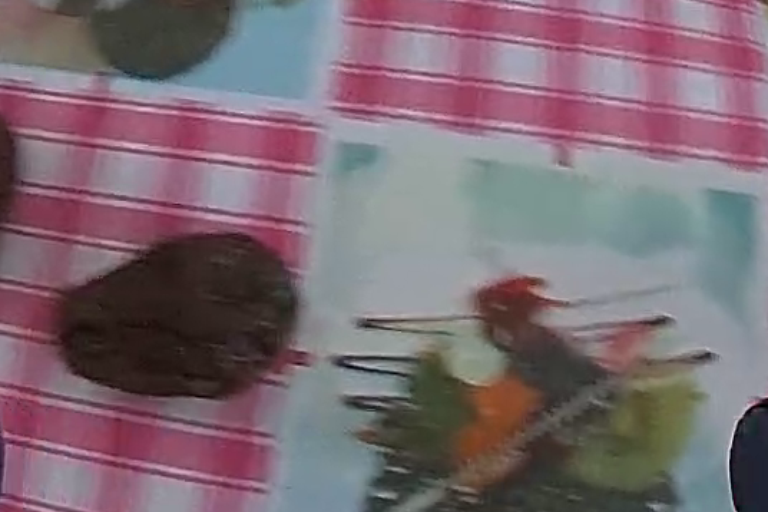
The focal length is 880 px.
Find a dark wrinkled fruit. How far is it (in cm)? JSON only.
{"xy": [197, 316], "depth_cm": 17.8}
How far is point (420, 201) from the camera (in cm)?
21.9
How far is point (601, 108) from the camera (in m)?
0.229
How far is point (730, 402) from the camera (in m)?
0.200
